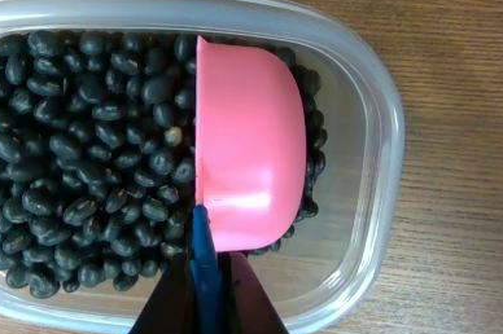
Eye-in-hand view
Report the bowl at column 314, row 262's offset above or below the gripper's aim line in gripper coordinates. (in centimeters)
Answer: down by 9.1cm
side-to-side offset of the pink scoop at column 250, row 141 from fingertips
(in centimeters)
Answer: right by 1.1cm
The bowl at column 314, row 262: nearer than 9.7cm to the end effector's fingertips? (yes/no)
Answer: no
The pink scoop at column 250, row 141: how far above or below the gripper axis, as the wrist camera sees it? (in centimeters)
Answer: up by 1.5cm
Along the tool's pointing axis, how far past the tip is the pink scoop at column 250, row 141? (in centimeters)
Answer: approximately 3.6cm
